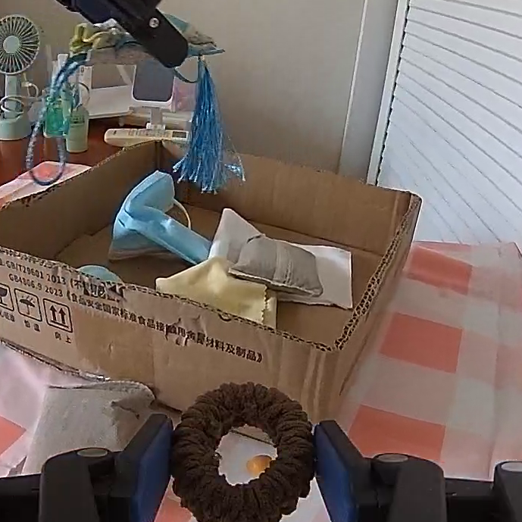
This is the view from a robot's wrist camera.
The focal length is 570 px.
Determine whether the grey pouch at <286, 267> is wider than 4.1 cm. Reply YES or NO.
YES
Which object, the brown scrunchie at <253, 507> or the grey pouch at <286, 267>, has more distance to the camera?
Of the brown scrunchie at <253, 507> and the grey pouch at <286, 267>, the camera is farther from the grey pouch.
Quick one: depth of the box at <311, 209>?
The box at <311, 209> is at a depth of 49.6 cm.
